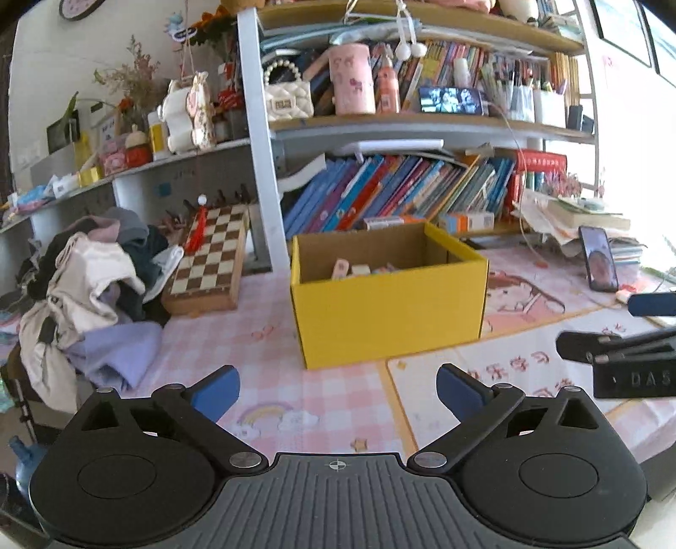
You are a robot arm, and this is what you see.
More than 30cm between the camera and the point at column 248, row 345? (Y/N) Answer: Y.
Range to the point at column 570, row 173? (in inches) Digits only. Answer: 28
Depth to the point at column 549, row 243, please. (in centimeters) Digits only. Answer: 72
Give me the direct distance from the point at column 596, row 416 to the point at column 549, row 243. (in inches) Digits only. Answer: 33
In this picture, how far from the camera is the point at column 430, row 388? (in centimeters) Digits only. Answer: 33
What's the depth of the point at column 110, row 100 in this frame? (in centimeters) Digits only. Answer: 66
